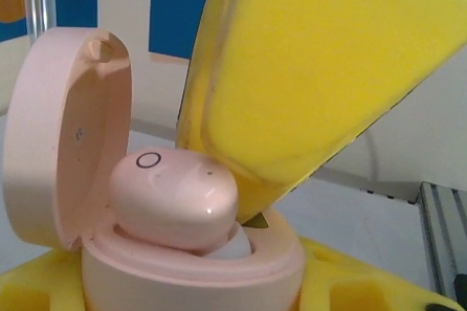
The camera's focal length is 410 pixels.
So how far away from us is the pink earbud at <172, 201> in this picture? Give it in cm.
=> about 5.9 cm
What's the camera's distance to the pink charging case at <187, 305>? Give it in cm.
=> about 5.6 cm
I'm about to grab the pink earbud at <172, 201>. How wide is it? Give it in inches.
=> about 0.8 in
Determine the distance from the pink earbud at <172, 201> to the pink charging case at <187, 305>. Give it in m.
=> about 0.014 m
